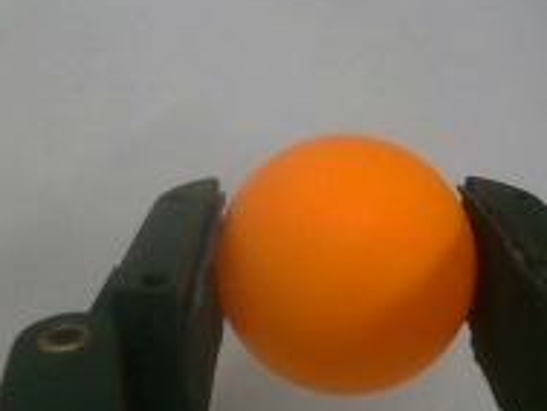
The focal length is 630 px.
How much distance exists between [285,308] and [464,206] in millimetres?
30

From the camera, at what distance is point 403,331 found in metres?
0.076

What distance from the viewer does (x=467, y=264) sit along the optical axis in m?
0.081

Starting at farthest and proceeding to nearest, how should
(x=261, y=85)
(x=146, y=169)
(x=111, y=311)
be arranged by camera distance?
1. (x=261, y=85)
2. (x=146, y=169)
3. (x=111, y=311)

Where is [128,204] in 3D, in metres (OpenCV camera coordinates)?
(-0.037, 0.000, 0.162)

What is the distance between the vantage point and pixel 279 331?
8.0cm

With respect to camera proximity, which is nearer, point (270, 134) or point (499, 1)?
point (270, 134)

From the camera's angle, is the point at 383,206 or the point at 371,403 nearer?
the point at 383,206

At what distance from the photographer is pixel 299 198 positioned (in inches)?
3.03

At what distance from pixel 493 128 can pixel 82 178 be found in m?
0.136

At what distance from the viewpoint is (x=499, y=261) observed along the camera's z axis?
0.248 feet

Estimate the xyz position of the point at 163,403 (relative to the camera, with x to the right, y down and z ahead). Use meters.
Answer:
(-0.012, 0.022, 0.070)

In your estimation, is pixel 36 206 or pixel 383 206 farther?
pixel 36 206

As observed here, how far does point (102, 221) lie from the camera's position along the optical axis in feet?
0.518

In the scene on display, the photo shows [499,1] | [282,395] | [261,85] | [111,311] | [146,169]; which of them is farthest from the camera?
[499,1]

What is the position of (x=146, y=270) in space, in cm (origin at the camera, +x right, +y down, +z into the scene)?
(-1.4, 0.7, 7.0)

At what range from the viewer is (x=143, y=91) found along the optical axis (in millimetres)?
181

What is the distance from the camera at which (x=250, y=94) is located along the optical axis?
7.56 inches

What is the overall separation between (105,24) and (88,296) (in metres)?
0.088

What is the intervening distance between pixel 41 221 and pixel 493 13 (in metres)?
0.190

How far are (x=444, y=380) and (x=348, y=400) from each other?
0.091ft

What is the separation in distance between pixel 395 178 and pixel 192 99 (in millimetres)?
116

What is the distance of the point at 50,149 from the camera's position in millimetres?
164
